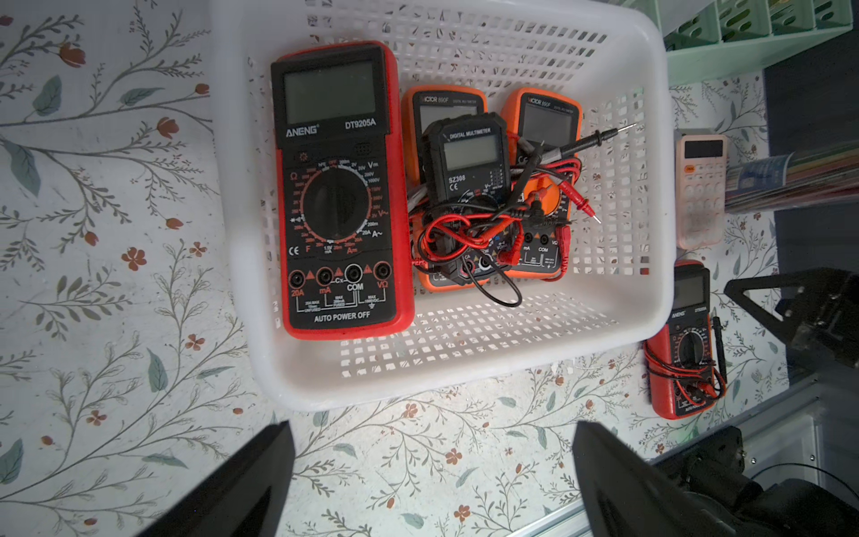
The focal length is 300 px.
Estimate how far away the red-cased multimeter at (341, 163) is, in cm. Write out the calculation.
Physical size ≈ 18.3 cm
Endpoints: (335, 45), (350, 338)
Apparent size = √((350 - 335)² + (338 - 45)²) = 293 px
Depth = focal length × physical size / apparent size = 300 × 18.3 / 293 = 18.7 cm
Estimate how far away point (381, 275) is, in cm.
19.0
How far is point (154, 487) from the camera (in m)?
0.256
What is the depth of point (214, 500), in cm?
6.6
